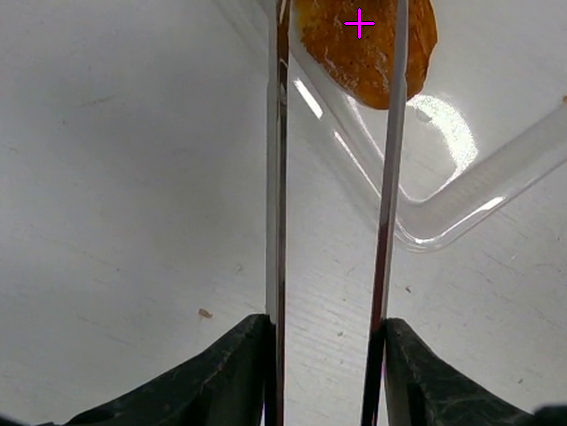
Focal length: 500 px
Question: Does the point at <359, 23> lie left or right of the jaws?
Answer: right

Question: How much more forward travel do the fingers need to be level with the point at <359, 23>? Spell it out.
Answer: thirteen centimetres

